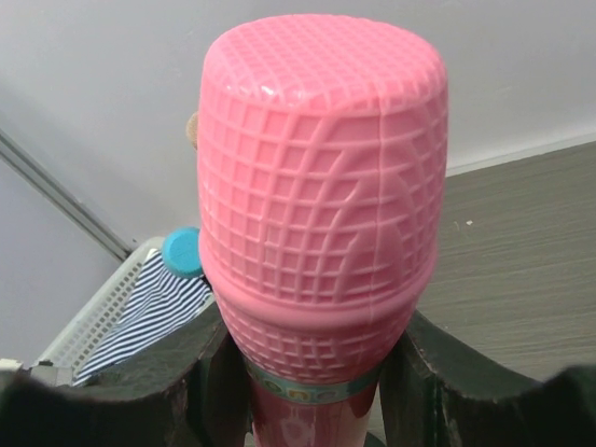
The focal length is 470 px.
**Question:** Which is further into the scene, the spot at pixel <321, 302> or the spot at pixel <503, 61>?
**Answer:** The spot at pixel <503, 61> is the more distant one.

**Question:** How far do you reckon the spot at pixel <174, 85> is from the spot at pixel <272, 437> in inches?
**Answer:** approx 27.7 in

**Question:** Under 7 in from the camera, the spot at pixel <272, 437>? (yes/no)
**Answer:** yes

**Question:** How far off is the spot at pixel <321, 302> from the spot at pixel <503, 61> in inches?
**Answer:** Straight line: 24.7 in.

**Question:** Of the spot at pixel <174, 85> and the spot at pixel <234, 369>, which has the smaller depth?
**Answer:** The spot at pixel <234, 369>, it seems.

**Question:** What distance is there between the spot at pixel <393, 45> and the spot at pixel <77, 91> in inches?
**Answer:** It's about 32.7 in.

